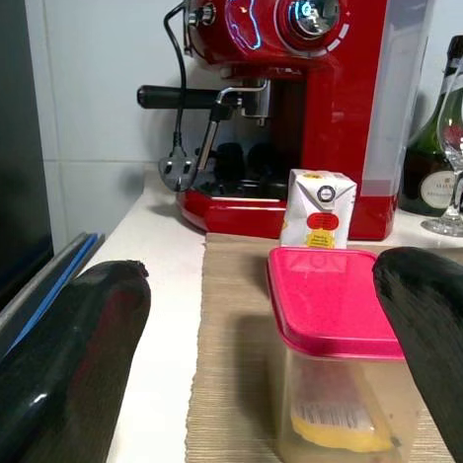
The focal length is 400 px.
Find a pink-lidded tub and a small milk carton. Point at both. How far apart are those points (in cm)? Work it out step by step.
Pink-lidded tub: pixel (339, 355), depth ≈ 14.6 cm
Small milk carton: pixel (317, 209), depth ≈ 27.8 cm
Difference across the image ≈ 6.3 cm
Depth difference = 27.8 - 14.6 = 13.2 cm
Total distance = sqrt(difference across the image^2 + depth difference^2) = sqrt(6.3^2 + 13.2^2) = 14.6 cm
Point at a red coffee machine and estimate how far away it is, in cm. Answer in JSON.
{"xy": [307, 99], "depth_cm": 41.9}
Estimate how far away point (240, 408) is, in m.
0.195
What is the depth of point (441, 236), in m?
0.490
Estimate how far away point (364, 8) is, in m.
0.383
